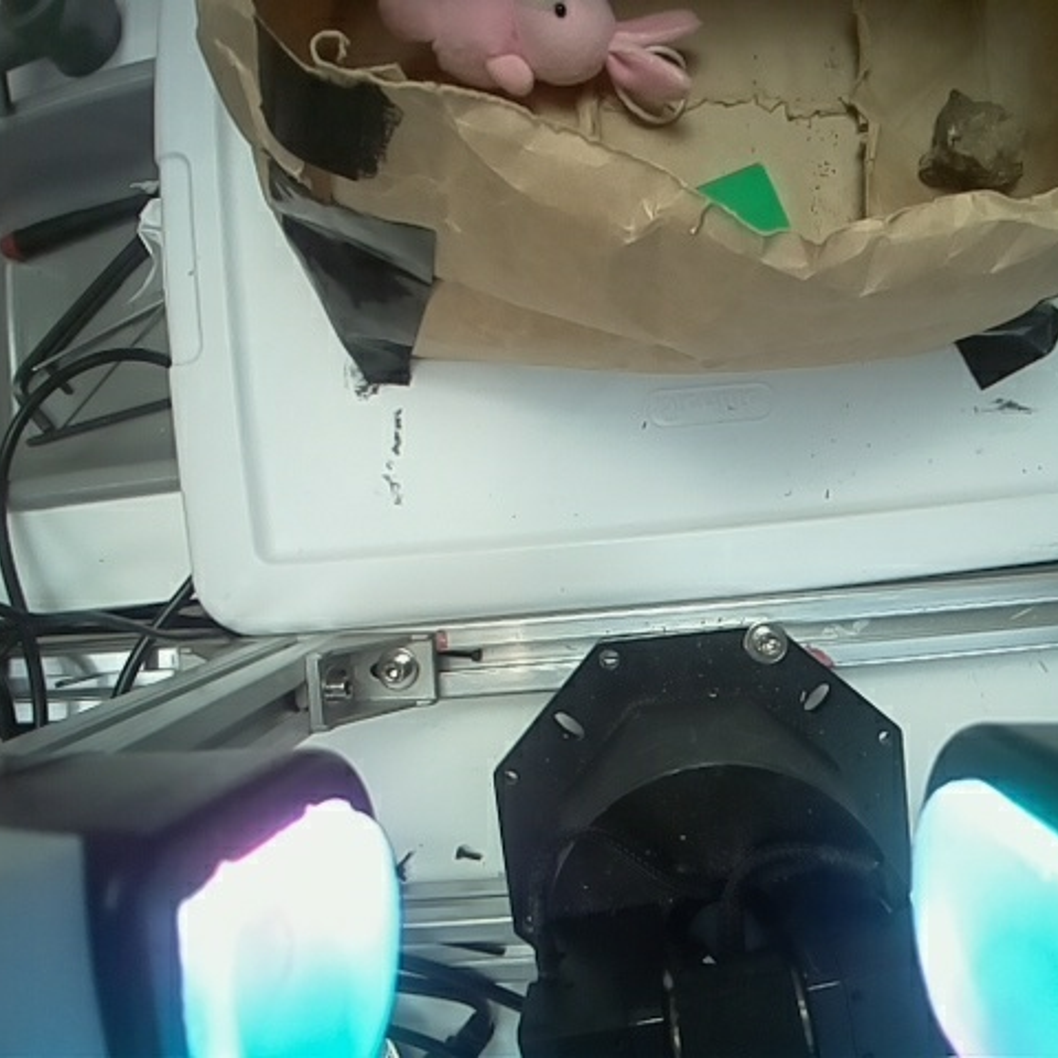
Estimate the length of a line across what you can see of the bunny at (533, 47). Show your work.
Actual size ~ 10.5 cm
Endpoints: (399, 38), (681, 57)
Apparent size = sqrt((681 - 399)**2 + (57 - 38)**2) = 283 px
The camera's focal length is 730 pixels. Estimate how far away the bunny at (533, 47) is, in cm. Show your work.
Depth = focal length * actual size / apparent size = 730 * 10.5 / 283 = 27.1 cm
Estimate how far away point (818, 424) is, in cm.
28.4
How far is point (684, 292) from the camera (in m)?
0.170
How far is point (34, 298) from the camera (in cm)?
34.6
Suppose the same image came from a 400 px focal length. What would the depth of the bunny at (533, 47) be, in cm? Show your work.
Depth = focal length * actual size / apparent size = 400 * 10.5 / 283 = 14.8 cm
